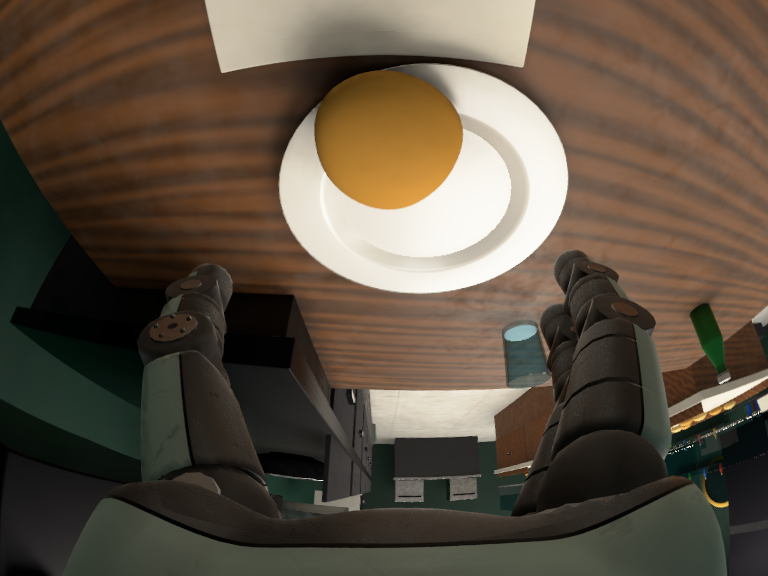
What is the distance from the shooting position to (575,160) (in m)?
0.24

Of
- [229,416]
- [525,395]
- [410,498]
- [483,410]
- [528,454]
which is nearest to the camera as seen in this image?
[229,416]

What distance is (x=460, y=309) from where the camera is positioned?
1.468 ft

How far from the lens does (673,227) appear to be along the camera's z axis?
0.29 meters

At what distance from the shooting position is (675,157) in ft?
0.70

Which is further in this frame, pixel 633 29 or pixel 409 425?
pixel 409 425

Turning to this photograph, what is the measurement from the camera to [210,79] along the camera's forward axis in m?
0.19

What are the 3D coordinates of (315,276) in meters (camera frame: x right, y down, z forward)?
(-0.084, -0.014, 0.393)

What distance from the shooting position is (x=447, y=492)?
210.95 inches

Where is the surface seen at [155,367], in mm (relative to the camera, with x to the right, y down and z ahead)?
(-62, 22, 72)

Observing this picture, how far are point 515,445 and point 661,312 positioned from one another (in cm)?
364.2

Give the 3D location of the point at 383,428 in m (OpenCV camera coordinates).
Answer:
(-0.008, 2.277, 4.963)

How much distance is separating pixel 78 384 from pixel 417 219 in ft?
4.00

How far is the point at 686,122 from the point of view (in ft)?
0.59

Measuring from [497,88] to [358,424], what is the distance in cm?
161.3

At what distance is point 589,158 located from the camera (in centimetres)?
23.7

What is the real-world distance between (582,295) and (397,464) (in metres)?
6.21

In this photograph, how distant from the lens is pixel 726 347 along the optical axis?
1.20m

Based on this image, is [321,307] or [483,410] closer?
[321,307]

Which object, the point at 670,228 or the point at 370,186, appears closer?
the point at 370,186

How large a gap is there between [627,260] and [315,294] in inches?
16.54

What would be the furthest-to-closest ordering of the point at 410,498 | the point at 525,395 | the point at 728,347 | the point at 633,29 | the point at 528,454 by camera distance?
the point at 410,498 → the point at 525,395 → the point at 528,454 → the point at 728,347 → the point at 633,29

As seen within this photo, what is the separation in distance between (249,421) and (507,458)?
395.4cm
